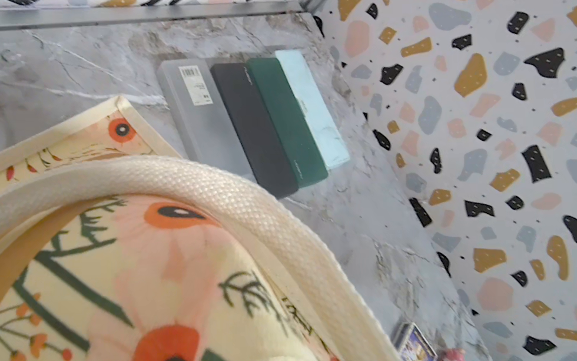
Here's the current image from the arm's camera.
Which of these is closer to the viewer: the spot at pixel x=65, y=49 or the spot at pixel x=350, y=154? spot at pixel x=65, y=49
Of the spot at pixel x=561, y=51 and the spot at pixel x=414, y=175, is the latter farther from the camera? yes
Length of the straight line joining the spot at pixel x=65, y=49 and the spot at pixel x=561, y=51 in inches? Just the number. 27.5
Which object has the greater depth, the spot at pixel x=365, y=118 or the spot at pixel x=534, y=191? spot at pixel x=365, y=118
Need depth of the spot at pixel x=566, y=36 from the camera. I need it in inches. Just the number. 27.2
